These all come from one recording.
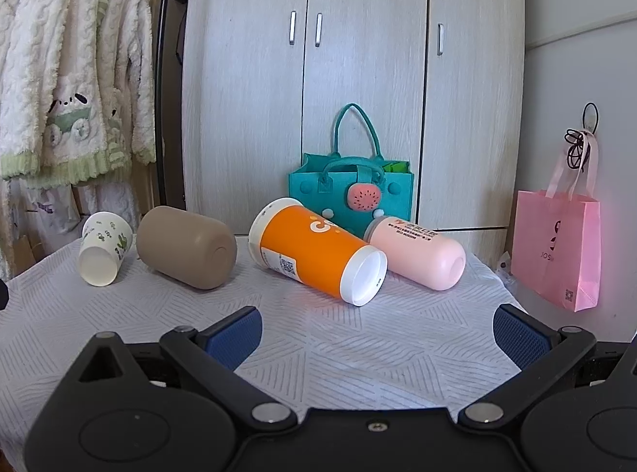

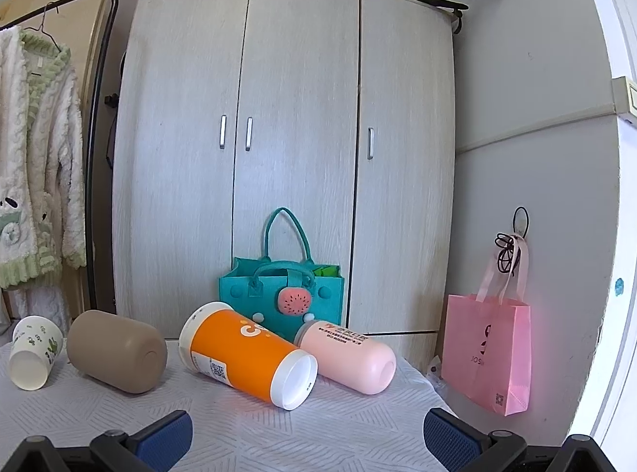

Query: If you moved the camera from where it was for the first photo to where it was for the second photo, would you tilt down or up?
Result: up
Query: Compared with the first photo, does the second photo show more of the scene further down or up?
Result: up
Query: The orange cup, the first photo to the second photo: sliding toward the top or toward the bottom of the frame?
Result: toward the bottom
